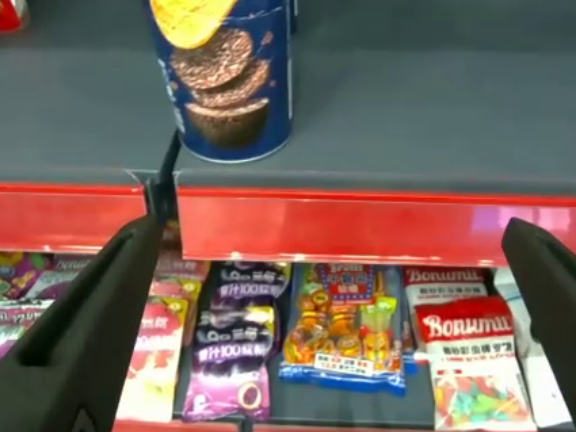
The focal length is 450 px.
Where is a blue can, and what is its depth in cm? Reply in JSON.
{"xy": [229, 68], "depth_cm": 20.3}
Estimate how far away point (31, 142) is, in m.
0.259
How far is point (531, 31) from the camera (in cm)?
33.5
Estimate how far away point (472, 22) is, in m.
0.347
